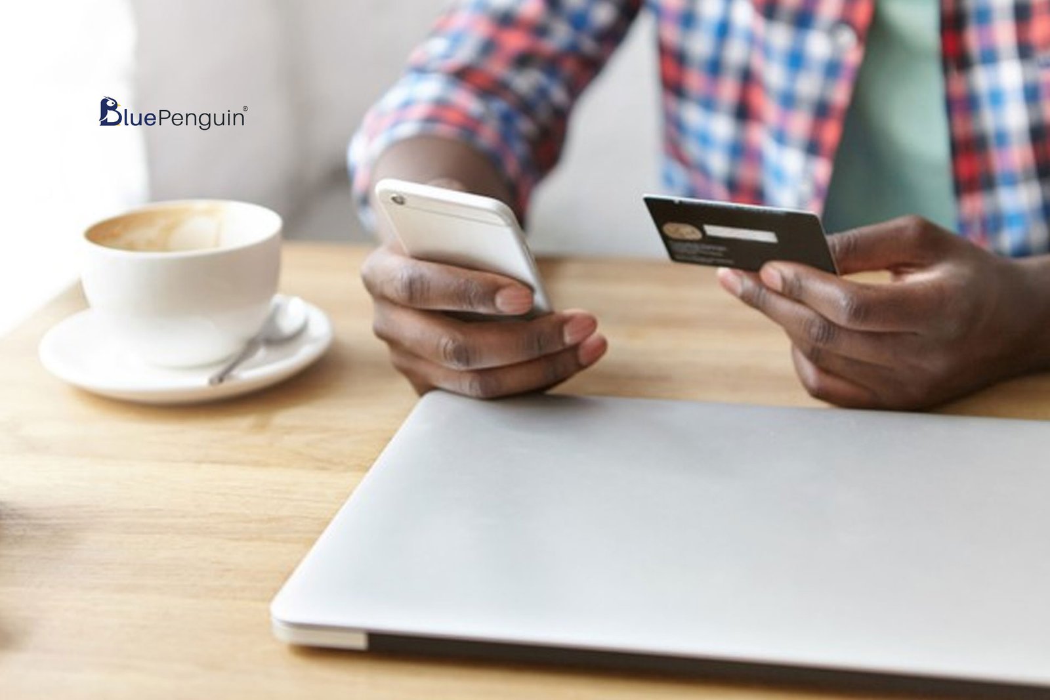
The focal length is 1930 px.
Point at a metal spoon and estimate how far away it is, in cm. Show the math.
Location: (269, 334)
Endpoints: (209, 385), (304, 302)
Apparent size = √((304 − 209)² + (385 − 302)²) = 126 px
Real size ≈ 6.7 cm
Distance from the camera = focal length × real size ÷ apparent size = 1930 × 6.7 ÷ 126 = 102.6 cm
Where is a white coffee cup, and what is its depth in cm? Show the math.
Location: (184, 277)
Endpoints: (87, 296), (278, 260)
Apparent size = √((278 − 87)² + (296 − 260)²) = 194 px
Real size ≈ 9.7 cm
Distance from the camera = focal length × real size ÷ apparent size = 1930 × 9.7 ÷ 194 = 96.5 cm
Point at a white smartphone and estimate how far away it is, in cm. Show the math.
Location: (460, 233)
Endpoints: (376, 187), (552, 309)
Apparent size = √((552 − 376)² + (309 − 187)²) = 214 px
Real size ≈ 10.3 cm
Distance from the camera = focal length × real size ÷ apparent size = 1930 × 10.3 ÷ 214 = 92.9 cm
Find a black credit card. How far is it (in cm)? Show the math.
Location: (739, 233)
Endpoints: (653, 220), (829, 250)
Apparent size = √((829 − 653)² + (250 − 220)²) = 179 px
Real size ≈ 8.4 cm
Distance from the camera = focal length × real size ÷ apparent size = 1930 × 8.4 ÷ 179 = 90.6 cm
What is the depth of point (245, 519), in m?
0.844
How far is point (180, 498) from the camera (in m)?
0.861
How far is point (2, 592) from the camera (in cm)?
79.0
